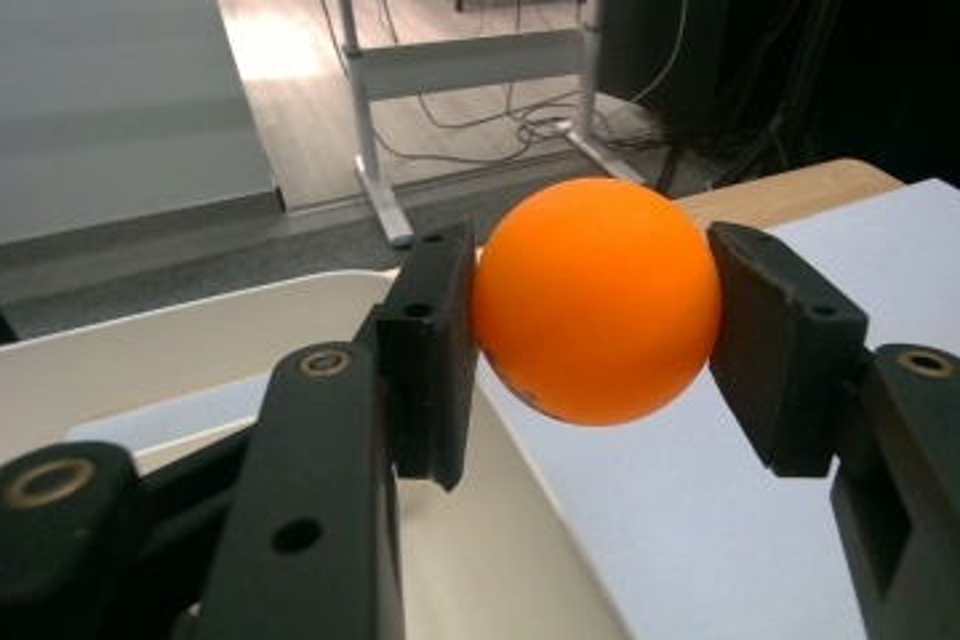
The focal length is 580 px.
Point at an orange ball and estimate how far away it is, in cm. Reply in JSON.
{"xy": [596, 286], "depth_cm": 9.7}
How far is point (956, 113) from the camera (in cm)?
129.0
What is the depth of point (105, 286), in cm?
141.7
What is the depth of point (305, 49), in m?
2.768
